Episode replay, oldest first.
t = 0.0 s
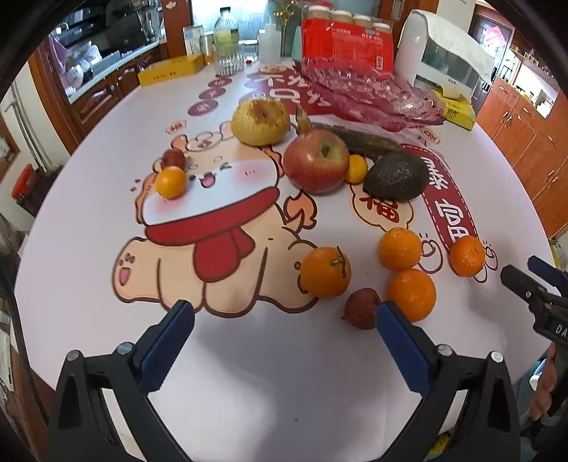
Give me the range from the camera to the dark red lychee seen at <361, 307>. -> Around 144 millimeters.
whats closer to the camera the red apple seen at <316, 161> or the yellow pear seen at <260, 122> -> Looks like the red apple.
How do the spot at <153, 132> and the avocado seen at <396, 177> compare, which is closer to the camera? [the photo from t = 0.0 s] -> the avocado seen at <396, 177>
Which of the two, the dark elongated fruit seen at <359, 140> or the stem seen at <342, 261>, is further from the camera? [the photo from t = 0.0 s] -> The dark elongated fruit, I'd say.
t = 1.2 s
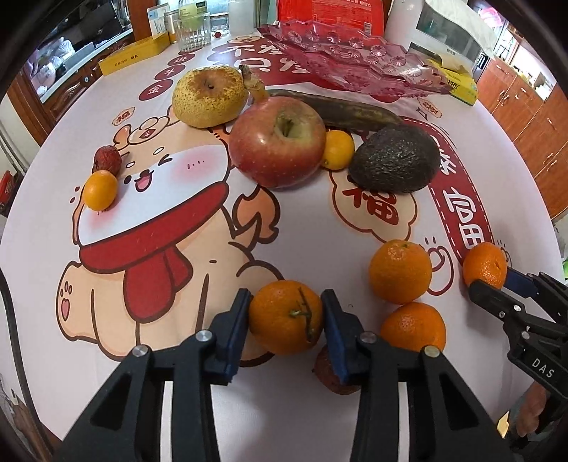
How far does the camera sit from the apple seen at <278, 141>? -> About 115 millimeters from the camera.
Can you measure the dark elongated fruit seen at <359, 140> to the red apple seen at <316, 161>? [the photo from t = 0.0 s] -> Roughly 100 millimeters.
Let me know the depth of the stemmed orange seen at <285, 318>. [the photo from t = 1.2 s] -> Close to 91 millimeters.
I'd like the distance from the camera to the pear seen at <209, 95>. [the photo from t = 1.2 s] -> Its depth is about 145 millimeters.
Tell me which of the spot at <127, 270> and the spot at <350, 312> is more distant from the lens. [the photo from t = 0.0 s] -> The spot at <127, 270> is further.
